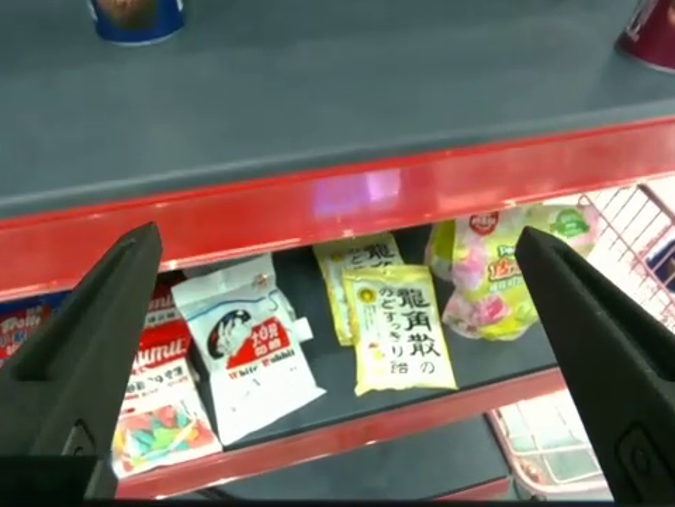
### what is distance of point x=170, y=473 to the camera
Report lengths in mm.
About 527mm from the camera.

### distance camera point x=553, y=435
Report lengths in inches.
37.9in, roughly.

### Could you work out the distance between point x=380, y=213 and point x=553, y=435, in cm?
Roughly 90.4cm in a straight line.

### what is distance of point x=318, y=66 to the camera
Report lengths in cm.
31.0cm, roughly.

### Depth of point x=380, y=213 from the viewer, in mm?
Roughly 263mm.

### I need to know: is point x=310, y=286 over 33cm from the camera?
yes

